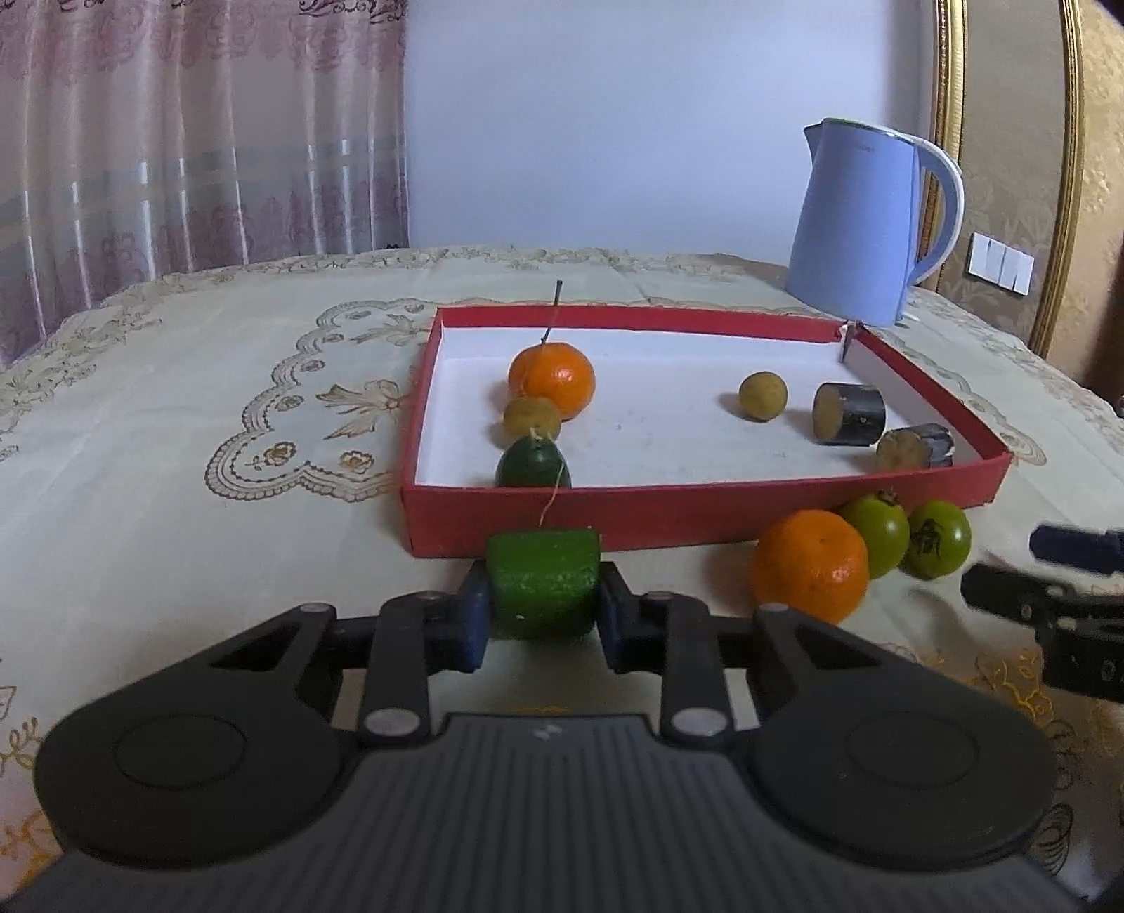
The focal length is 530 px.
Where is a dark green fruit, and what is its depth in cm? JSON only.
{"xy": [532, 461], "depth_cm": 18.0}
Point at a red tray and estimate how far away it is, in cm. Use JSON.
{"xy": [665, 461], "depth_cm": 24.5}
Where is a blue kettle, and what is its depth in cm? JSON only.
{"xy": [852, 264], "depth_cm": 47.7}
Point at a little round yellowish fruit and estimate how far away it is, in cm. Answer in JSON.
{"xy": [763, 394], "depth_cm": 27.3}
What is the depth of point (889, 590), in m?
0.17
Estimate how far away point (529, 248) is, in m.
0.62
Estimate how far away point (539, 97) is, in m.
1.01
